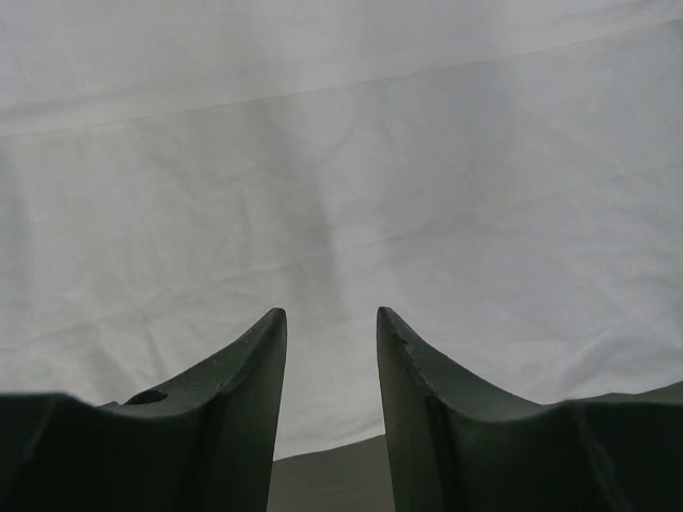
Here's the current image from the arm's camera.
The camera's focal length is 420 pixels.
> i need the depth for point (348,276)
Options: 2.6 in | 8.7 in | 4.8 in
8.7 in
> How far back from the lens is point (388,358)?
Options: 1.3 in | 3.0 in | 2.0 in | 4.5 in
4.5 in
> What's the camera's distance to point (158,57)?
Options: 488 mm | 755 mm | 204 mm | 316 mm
204 mm
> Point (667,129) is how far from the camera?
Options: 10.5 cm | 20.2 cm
20.2 cm
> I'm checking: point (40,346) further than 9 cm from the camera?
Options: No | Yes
Yes
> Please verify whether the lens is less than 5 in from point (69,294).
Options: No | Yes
No
